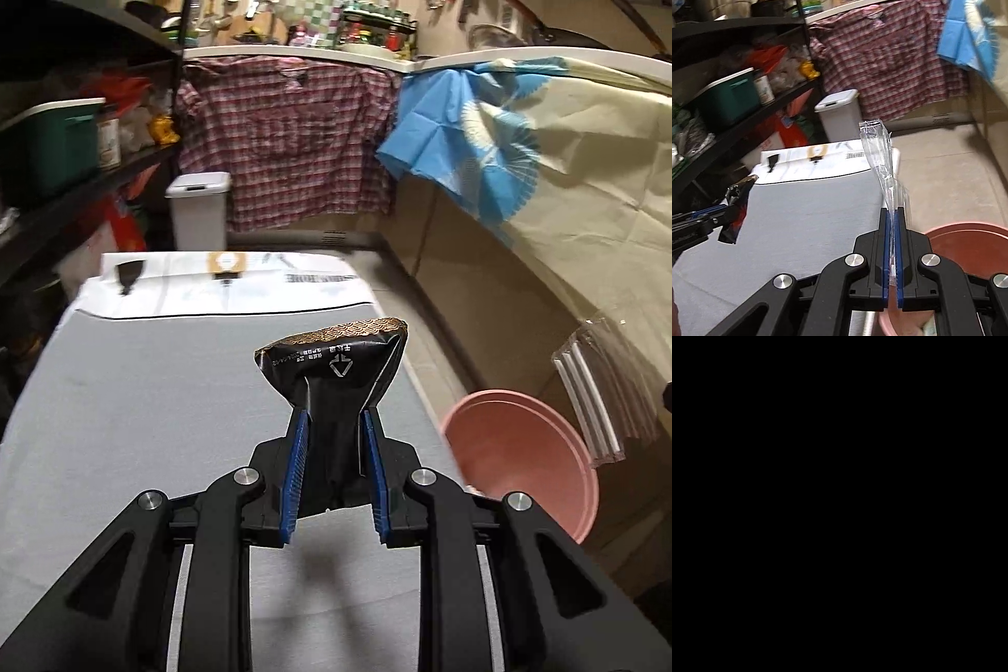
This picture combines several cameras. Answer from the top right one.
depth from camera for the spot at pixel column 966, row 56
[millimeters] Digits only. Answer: 615
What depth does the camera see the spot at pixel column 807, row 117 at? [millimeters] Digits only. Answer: 1300
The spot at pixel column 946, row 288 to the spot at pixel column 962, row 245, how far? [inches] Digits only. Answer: 13.9
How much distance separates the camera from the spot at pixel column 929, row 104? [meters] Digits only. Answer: 1.185
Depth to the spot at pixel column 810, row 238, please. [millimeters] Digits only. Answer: 385
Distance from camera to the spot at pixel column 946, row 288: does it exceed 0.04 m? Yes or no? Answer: Yes
